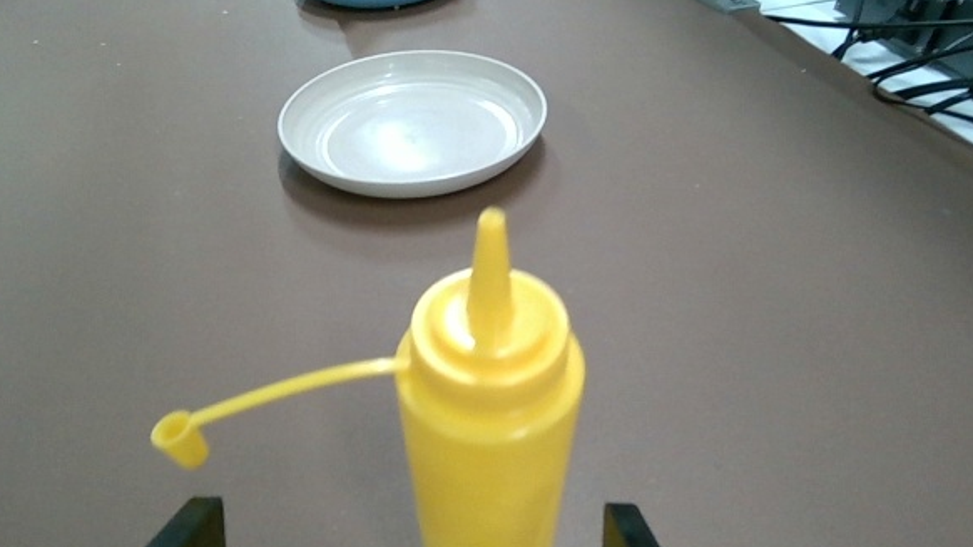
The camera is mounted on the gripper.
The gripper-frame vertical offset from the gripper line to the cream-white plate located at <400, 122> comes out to one hundred forty-three millimetres up.
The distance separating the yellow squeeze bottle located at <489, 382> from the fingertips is forty-six millimetres.
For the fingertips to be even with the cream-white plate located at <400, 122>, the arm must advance three hundred sixty-seven millimetres.
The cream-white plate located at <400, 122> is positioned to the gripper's left.
